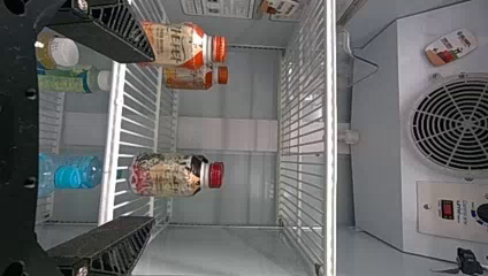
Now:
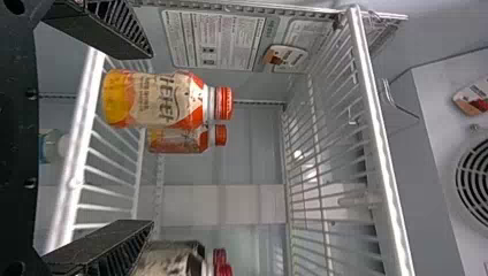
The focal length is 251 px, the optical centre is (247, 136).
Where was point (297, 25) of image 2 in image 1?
out of view
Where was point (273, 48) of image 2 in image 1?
[267, 0]
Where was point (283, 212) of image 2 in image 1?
[276, 143]
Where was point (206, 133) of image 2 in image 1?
[210, 73]
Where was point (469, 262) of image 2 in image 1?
[406, 181]
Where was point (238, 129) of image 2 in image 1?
[242, 71]
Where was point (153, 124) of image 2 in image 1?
[167, 64]
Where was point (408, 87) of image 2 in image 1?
[391, 37]
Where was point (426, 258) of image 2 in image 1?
[381, 180]
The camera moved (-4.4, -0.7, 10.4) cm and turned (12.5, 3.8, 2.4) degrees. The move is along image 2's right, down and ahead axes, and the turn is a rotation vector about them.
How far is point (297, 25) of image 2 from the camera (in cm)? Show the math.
Match in image 1: out of view, so can't triangulate
Depth: about 35.8 cm
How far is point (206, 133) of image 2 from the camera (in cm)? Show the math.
Match in image 1: (210, 73)
Lens distortion: small
Without the rotation = (210, 73) rotated by (-12.5, -3.8, -2.4) degrees = (193, 131)
Disparity in x = 193 - 206 = -13 px
Pixels from centre = 193 - 247 = -54 px
Depth = (focal length * move right - pixels from centre * move ahead) / disparity = (251 * (-4.4) - (-54) * 10.4) / (-13) = (-1104.4 - (-561.6)) / (-13) = -542.8 / (-13) = 41.8 cm
